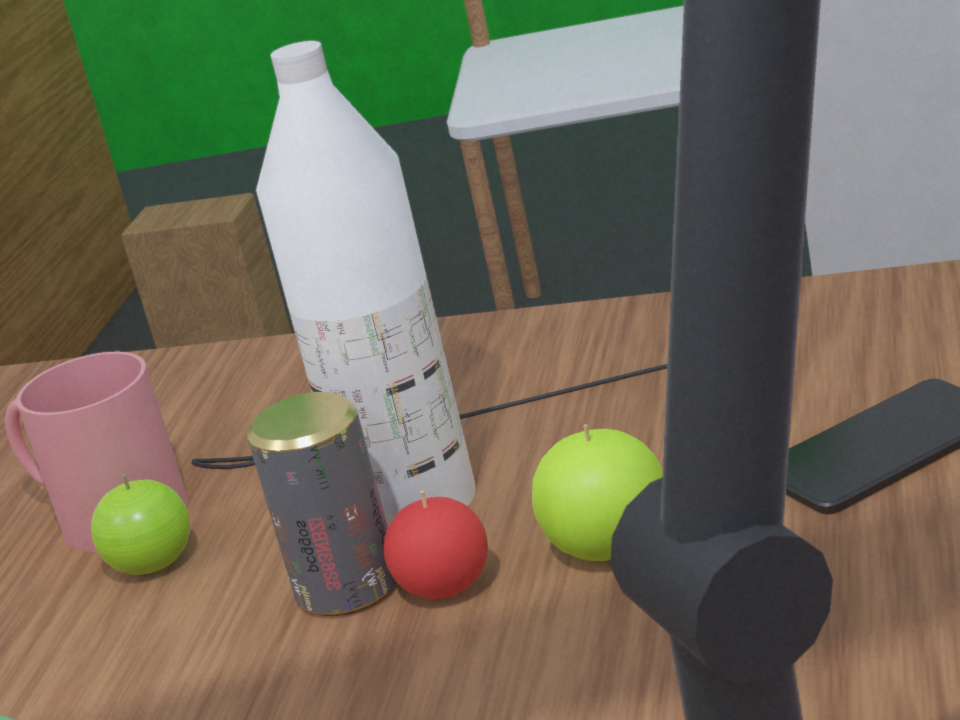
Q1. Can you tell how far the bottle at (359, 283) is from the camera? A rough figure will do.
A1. Approximately 108 centimetres.

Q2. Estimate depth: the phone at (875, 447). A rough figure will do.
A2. Approximately 111 centimetres.

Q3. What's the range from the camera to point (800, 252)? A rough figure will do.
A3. Approximately 68 centimetres.

